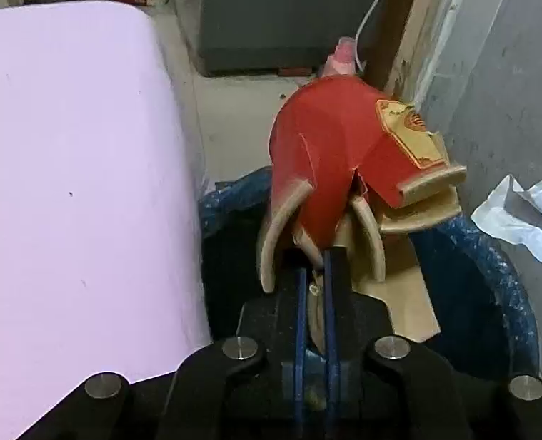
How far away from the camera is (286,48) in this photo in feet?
3.49

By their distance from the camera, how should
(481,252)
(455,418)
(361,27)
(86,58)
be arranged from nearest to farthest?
(455,418) → (86,58) → (481,252) → (361,27)

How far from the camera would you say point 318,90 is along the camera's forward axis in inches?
5.54

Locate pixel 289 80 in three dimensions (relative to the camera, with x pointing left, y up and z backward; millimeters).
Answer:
(-47, 372, -1127)

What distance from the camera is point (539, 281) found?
0.64 metres

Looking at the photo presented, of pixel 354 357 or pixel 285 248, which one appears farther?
pixel 285 248

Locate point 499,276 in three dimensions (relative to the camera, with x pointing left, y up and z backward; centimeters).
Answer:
(-17.4, -4.9, -30.4)

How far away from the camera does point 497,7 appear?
642mm

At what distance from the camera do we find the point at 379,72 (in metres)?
0.83

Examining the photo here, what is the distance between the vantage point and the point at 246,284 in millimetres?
386

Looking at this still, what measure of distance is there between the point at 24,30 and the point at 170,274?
0.702ft

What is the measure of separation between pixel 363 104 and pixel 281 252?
54 millimetres

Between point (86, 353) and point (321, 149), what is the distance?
92 mm

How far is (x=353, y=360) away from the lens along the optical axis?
8.1 cm

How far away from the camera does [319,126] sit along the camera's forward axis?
0.424 feet

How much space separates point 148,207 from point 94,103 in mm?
74

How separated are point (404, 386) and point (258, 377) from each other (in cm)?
2.7

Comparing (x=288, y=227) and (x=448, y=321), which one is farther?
(x=448, y=321)

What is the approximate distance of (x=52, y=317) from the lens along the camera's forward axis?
0.12 m

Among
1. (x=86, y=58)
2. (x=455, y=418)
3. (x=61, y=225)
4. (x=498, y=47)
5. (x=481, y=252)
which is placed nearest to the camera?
(x=455, y=418)

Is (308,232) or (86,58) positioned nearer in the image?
(308,232)

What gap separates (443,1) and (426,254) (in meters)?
0.51

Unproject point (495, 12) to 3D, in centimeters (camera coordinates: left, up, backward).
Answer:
(-40.4, 36.5, -64.9)
